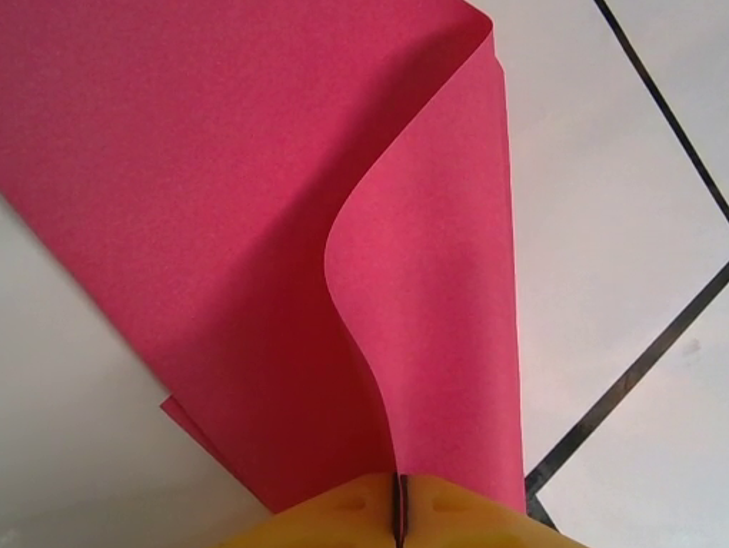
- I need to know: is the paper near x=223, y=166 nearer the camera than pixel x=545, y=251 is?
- Yes.
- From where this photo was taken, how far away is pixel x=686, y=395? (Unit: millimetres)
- 128 millimetres.
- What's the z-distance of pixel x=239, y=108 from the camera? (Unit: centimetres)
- 10.1 centimetres.
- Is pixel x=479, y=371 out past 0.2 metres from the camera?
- No.
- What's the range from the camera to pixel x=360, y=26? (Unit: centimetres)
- 11.6 centimetres.
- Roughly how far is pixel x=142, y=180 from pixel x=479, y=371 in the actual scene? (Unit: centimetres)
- 6.6 centimetres.
